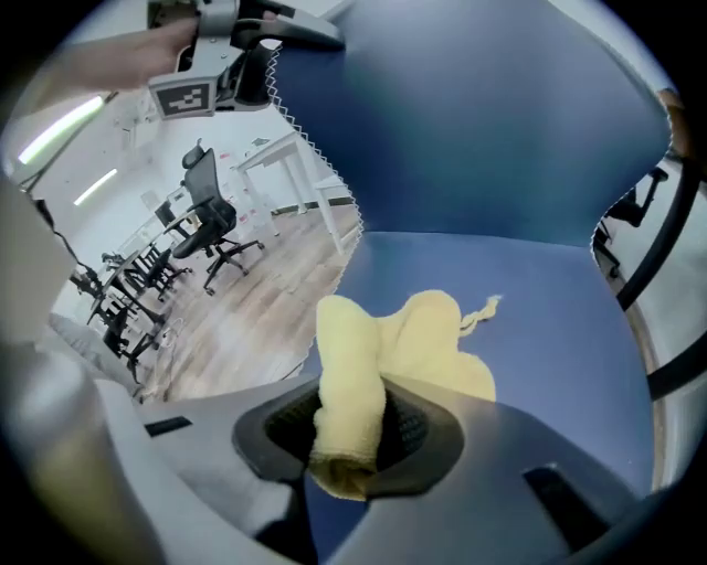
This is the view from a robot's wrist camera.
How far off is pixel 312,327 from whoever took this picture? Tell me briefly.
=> Estimated at 67.7 centimetres.
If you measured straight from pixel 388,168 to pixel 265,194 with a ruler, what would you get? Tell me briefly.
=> Roughly 238.0 centimetres.
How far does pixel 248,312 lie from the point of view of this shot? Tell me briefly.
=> Pixel 248,312 sits about 84.0 centimetres away.
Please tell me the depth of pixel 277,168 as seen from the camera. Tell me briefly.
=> I'd estimate 153.9 centimetres.
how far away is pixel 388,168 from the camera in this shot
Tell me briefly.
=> It's about 16.4 centimetres away.
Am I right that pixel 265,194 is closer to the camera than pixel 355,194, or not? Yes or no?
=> No.
